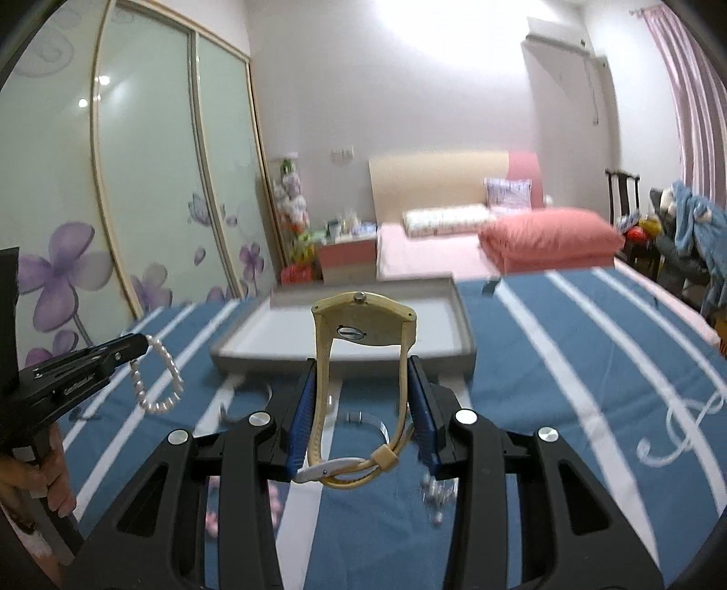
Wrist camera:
Q1. The spot at (147,426) or the spot at (199,312), farther from camera?
A1. the spot at (199,312)

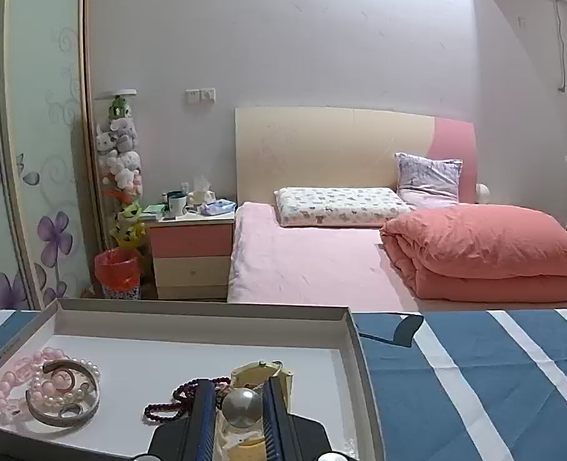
Q2. The spot at (235,250) or the spot at (120,63), farther from camera?
A2. the spot at (120,63)

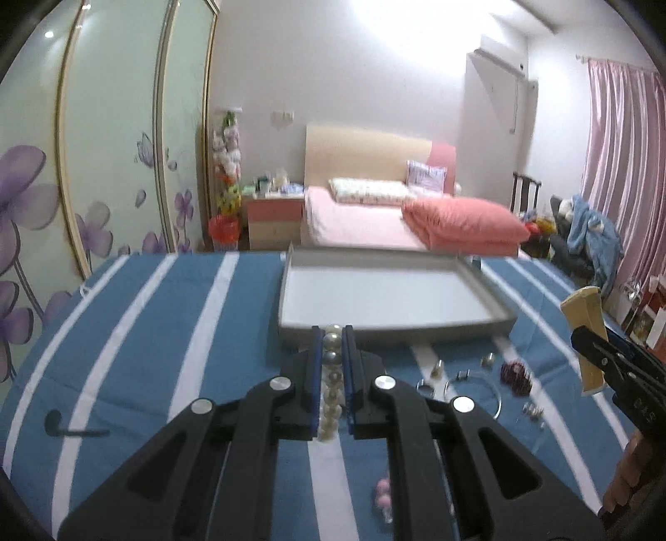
Q3. The spot at (497,345) or the spot at (256,134), farther from camera?
A3. the spot at (256,134)

